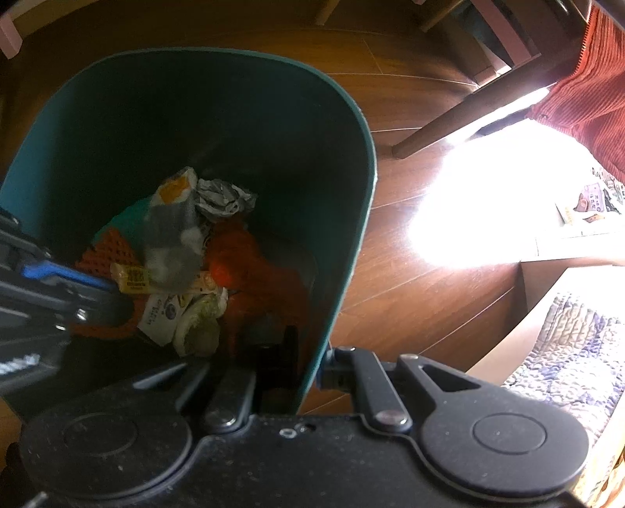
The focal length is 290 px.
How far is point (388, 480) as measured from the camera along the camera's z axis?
41 mm

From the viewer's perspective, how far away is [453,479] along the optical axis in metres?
0.038

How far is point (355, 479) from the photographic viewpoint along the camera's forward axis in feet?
0.139

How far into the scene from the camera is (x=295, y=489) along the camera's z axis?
4.0 centimetres

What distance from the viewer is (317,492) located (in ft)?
0.129

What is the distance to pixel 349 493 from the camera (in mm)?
39

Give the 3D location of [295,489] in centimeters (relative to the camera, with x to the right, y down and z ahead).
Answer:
(-0.1, 4.0, 4.0)

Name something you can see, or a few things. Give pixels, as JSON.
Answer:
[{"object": "wooden floor", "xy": [409, 293]}, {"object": "tall teal plastic bin", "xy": [343, 250]}]

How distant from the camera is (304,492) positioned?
4.0cm

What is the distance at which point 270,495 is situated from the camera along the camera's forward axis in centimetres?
3.8
